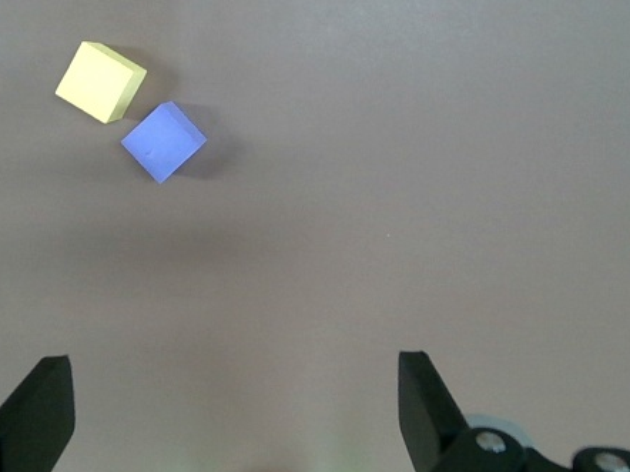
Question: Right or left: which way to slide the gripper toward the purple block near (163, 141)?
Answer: Relative to the gripper, the purple block near (163, 141) is on the left.

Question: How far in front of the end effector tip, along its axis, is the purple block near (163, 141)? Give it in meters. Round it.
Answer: In the pointing direction, the distance still to close between the jaws and the purple block near (163, 141) is 0.41 m.

